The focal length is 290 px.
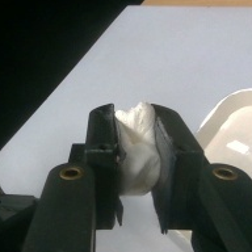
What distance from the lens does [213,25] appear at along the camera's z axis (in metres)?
0.39

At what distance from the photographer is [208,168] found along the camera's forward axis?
8.0 centimetres

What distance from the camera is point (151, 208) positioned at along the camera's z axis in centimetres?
28.5

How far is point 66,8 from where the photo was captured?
2.839 ft

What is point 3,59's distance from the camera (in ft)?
2.71

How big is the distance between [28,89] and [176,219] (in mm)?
886

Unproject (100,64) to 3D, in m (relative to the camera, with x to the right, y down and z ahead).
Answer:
(-0.045, -0.107, 0.493)

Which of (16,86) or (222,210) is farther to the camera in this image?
(16,86)

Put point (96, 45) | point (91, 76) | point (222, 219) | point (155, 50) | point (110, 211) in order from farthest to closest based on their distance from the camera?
point (96, 45), point (91, 76), point (155, 50), point (110, 211), point (222, 219)

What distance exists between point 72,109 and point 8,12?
51.0 centimetres

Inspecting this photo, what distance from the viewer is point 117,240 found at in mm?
284

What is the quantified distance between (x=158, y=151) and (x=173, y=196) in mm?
23

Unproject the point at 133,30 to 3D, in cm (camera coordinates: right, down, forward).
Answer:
(1.2, -16.8, 49.9)

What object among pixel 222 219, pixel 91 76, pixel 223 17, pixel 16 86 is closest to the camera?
pixel 222 219

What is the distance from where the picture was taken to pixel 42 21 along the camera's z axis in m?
0.84

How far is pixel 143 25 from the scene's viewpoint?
49.0cm

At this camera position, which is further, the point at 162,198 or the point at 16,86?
the point at 16,86

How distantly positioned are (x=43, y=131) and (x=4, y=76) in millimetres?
470

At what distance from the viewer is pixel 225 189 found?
0.07 m

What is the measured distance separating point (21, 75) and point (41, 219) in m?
0.89

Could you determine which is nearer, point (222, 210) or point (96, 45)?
point (222, 210)

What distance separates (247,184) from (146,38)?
419mm

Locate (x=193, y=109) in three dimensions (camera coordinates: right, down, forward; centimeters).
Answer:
(7.5, -1.9, 32.6)
